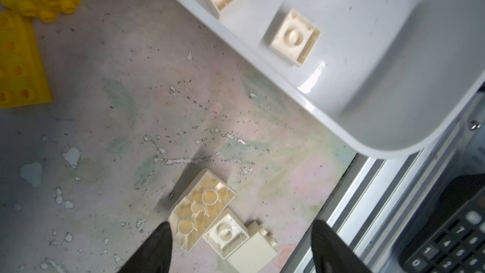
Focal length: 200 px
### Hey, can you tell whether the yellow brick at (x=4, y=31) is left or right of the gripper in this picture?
Left.

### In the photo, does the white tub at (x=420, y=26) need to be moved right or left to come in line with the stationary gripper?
Left.

